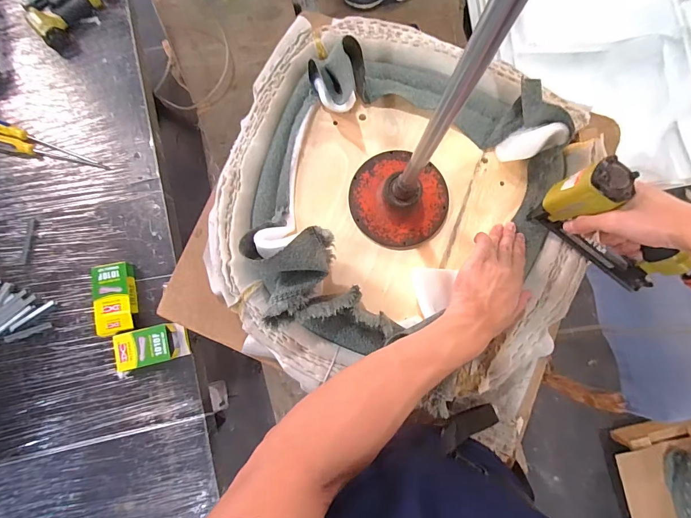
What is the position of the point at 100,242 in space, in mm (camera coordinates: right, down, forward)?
(-556, -38, 814)

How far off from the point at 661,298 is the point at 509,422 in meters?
0.57

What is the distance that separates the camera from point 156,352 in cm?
75.6

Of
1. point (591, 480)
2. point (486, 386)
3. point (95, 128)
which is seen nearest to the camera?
point (486, 386)

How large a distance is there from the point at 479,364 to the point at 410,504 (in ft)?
0.90

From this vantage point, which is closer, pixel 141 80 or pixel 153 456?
pixel 153 456

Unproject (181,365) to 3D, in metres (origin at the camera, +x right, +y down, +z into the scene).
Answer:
(-0.353, 0.227, 0.788)

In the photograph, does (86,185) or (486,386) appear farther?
(86,185)

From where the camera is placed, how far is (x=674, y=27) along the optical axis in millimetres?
1325

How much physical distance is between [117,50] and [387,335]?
953mm

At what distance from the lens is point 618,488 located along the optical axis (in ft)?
4.99

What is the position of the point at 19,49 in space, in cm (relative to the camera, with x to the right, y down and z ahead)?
(-81.6, -52.3, 87.4)

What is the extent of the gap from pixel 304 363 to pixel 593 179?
1.372 ft

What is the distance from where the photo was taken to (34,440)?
2.478 ft

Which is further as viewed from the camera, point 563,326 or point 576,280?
point 563,326

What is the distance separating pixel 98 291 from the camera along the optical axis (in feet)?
2.51

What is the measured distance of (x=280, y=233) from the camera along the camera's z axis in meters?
0.51

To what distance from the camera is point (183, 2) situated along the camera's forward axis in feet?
4.63

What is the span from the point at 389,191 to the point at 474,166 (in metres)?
0.15

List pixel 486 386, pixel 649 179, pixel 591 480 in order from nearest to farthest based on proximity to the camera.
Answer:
pixel 486 386 < pixel 649 179 < pixel 591 480

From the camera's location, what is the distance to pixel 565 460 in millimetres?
1544

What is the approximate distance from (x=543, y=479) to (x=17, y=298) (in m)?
1.84

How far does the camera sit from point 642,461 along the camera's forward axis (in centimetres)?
146.5
